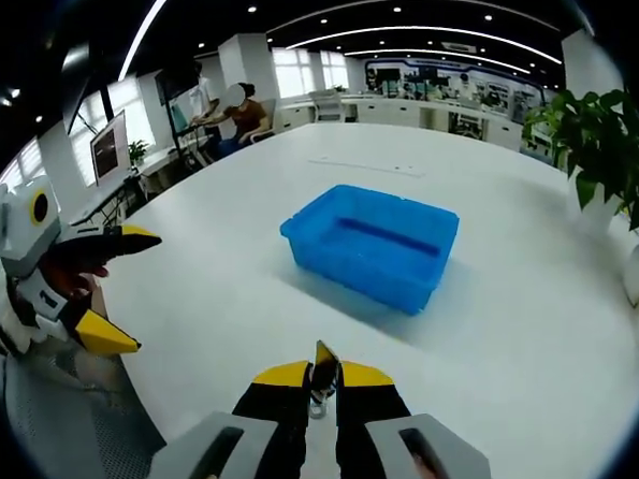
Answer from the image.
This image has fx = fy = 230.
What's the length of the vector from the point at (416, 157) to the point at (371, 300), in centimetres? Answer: Somewhere around 45.6 centimetres.
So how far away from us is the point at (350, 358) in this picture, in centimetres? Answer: Somewhere near 17.1 centimetres.
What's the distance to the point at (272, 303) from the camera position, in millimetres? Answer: That's 228 millimetres.
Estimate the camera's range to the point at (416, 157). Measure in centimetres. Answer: Looks like 52.2 centimetres.
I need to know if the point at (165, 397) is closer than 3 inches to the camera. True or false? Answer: False.
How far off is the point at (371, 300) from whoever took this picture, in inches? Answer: Roughly 8.5 inches.
